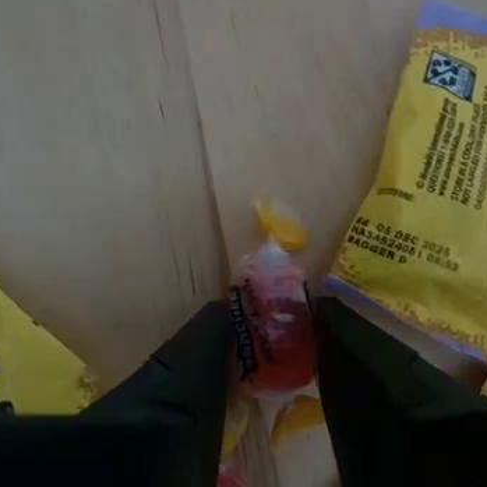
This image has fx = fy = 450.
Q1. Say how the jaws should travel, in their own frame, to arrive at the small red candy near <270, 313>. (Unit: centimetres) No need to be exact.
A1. Right by 0 centimeters; up by 1 centimeter; back by 1 centimeter.

